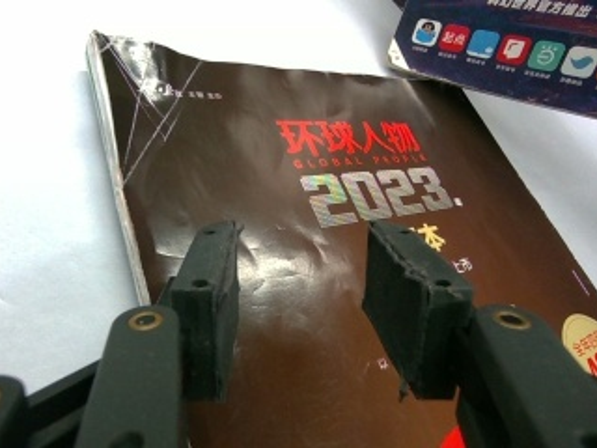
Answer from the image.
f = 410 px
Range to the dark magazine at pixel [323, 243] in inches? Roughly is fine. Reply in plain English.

The camera is separated from the dark magazine at pixel [323, 243] by 6 in.

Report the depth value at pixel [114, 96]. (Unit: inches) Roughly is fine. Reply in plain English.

Along the camera's viewing axis, pixel [114, 96] is 5 in out.

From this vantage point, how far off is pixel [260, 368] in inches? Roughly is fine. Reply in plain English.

The depth of pixel [260, 368] is 4 in.

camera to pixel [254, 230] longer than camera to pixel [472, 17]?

nope

